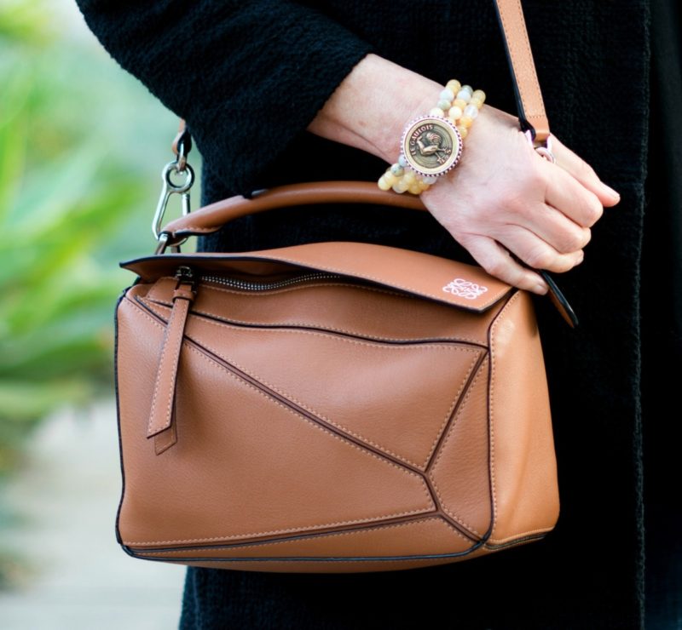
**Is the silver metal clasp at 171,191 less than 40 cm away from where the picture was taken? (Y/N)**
N

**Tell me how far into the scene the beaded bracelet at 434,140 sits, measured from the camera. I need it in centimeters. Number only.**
86.4

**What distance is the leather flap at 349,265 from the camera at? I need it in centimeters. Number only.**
86.7

